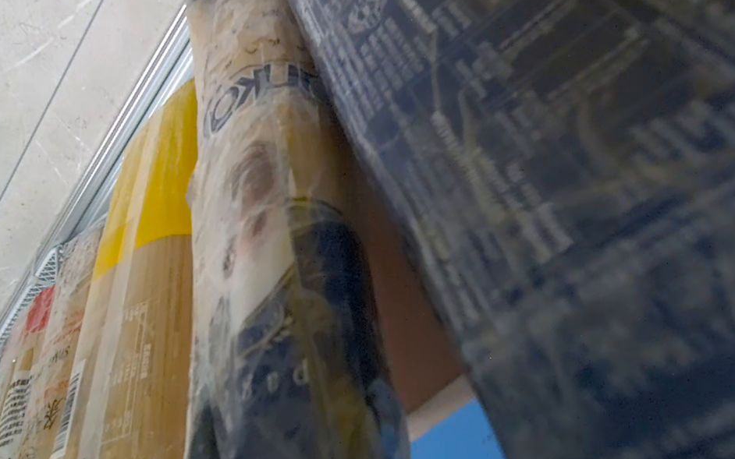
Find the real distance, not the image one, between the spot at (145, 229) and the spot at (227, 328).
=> 176 mm
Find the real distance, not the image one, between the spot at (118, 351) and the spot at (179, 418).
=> 43 mm
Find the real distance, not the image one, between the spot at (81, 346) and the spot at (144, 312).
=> 43 mm
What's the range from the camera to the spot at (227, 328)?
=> 93 mm
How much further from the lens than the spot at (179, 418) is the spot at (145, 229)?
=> 60 mm
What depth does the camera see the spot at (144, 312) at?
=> 215 mm
